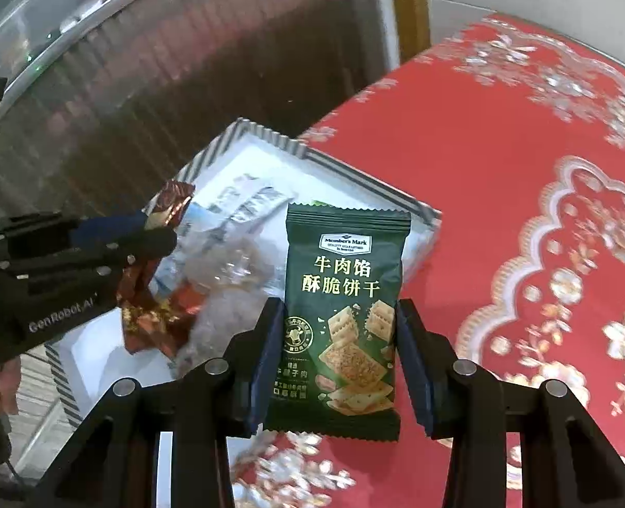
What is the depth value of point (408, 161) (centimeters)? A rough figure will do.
The camera is 26 cm from point (408, 161).
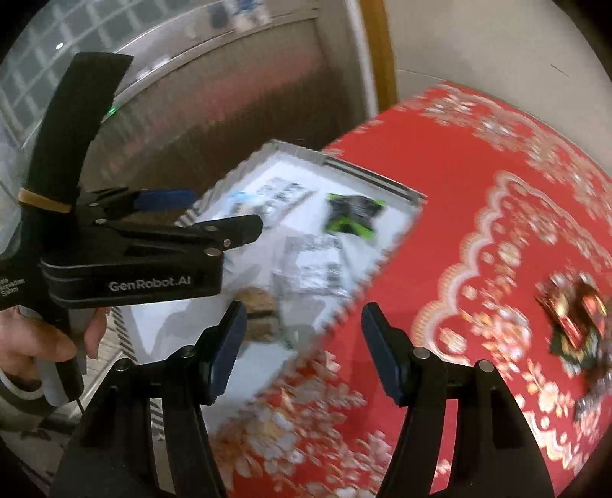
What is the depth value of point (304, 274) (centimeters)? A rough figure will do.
The camera is 20 cm from point (304, 274).
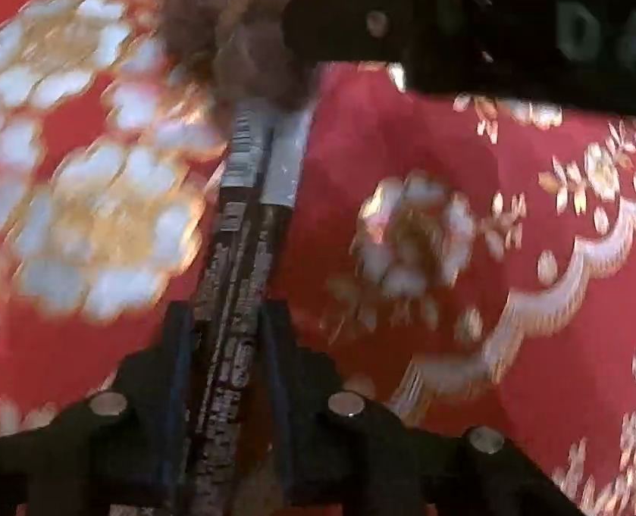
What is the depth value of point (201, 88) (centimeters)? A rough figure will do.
The camera is 15 cm from point (201, 88).
